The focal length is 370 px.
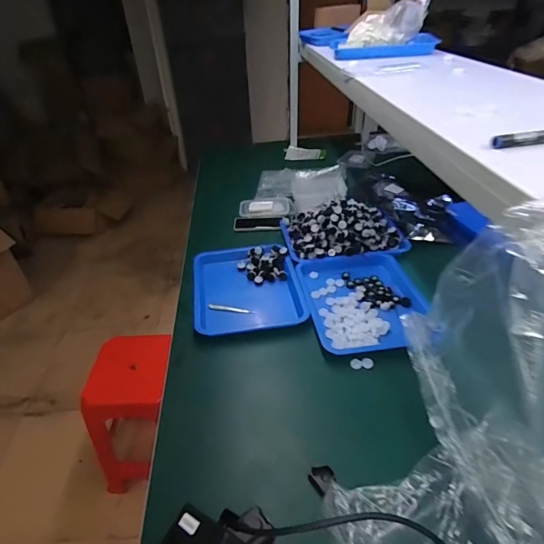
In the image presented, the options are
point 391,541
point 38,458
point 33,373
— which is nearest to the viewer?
point 391,541

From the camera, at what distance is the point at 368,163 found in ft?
4.88

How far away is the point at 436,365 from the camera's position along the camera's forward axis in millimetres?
455

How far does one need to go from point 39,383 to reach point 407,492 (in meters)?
1.38

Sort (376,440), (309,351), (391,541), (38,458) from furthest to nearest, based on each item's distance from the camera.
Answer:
(38,458)
(309,351)
(376,440)
(391,541)

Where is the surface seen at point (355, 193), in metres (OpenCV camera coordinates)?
(0.266, -0.249, 1.221)

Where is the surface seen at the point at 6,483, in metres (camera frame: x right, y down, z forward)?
(-0.801, 0.639, 1.036)

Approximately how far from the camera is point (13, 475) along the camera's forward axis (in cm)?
104.6

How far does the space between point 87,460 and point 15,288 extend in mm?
724

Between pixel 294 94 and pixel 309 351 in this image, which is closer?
pixel 309 351

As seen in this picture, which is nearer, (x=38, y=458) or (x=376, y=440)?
(x=376, y=440)

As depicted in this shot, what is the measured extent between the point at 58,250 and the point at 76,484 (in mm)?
981

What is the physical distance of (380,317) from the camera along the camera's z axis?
2.679ft

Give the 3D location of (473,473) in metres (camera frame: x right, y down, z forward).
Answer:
(0.294, 0.297, 0.549)

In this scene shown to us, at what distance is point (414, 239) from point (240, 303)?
0.50m

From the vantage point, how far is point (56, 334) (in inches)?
56.11

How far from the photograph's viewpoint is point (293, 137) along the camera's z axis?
62.11 inches

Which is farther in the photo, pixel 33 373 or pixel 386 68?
pixel 33 373

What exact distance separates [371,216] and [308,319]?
0.37 meters

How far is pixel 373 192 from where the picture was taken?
1244mm

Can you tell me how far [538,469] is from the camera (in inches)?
21.65

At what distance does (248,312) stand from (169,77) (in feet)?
7.68

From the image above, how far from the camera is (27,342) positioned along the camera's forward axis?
1343mm
